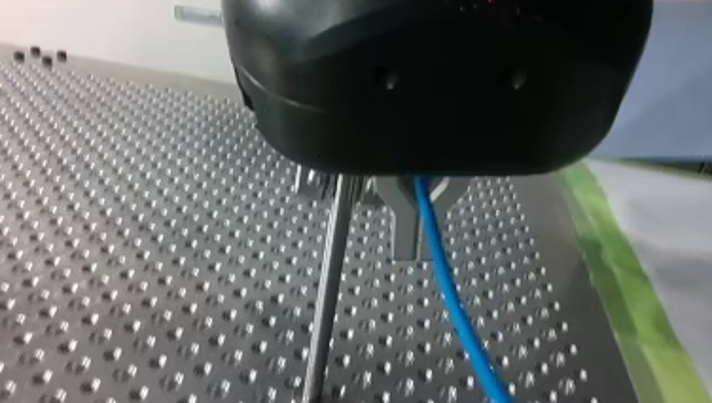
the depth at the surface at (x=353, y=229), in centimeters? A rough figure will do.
Somewhere near 39 cm.
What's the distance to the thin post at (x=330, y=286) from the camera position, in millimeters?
Roughly 213 mm.
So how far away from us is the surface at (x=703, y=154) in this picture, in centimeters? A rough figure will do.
Close to 65 cm.
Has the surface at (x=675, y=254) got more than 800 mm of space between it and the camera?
No
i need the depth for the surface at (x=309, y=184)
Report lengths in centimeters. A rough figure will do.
Roughly 19 cm.
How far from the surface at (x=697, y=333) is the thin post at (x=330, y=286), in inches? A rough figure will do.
I get 10 in.
